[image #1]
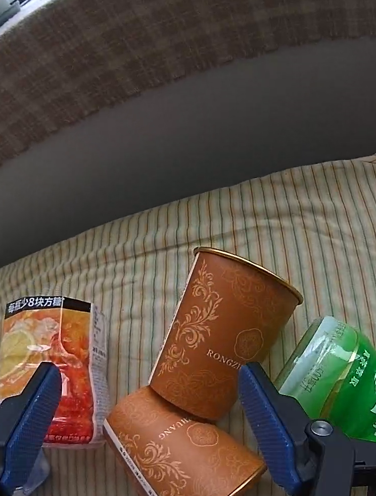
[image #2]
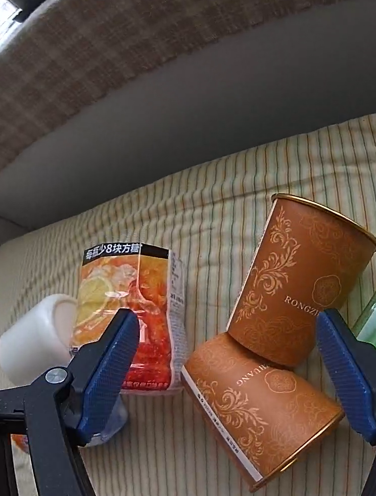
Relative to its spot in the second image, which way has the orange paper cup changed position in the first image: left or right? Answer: left
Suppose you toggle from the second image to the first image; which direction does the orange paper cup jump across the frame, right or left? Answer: left
